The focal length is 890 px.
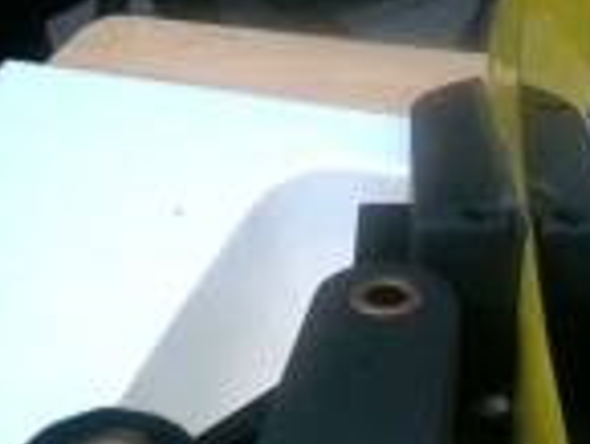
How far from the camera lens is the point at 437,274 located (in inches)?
3.20

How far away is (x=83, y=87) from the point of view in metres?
0.512

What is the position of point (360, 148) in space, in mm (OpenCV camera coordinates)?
(32, -35, 420)

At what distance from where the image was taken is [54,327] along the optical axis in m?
0.394

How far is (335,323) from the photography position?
71 millimetres

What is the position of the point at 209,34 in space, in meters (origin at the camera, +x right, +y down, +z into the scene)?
(-0.051, -0.114, 0.540)

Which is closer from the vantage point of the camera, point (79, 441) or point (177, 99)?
point (79, 441)

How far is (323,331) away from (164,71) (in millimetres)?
468

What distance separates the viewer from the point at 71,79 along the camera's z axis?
1.711ft

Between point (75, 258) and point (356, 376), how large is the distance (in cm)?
36.9

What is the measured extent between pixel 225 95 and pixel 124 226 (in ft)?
0.309

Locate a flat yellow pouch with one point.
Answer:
[563,6]

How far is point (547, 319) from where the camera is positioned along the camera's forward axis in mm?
81

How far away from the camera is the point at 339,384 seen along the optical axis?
0.212ft

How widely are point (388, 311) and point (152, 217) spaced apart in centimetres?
36.0

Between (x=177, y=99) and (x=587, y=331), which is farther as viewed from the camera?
(x=177, y=99)

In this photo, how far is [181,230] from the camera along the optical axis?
0.414m
